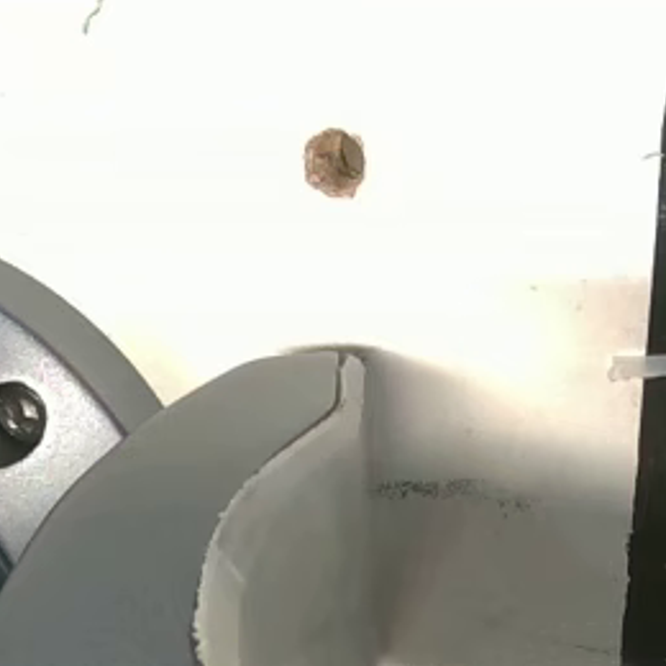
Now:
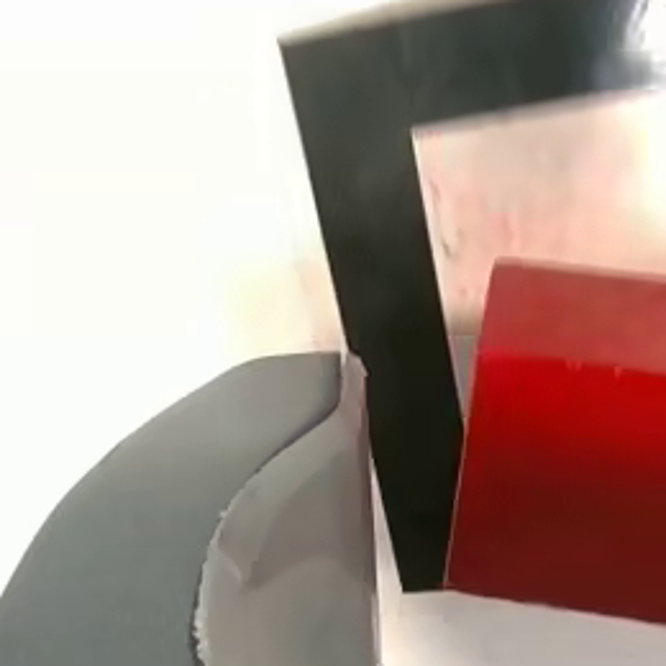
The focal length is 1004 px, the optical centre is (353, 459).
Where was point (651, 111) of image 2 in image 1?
out of view
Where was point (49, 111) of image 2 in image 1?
out of view
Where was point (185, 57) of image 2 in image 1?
out of view
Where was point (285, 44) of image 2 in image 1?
out of view
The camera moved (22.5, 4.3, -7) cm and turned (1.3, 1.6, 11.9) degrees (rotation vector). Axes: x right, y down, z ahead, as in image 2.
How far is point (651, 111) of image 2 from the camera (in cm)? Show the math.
Same point in image 1: out of view, so can't triangulate
Depth ≈ 15.3 cm
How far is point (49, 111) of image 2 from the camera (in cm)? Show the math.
Same point in image 1: out of view, so can't triangulate
Depth ≈ 17.0 cm
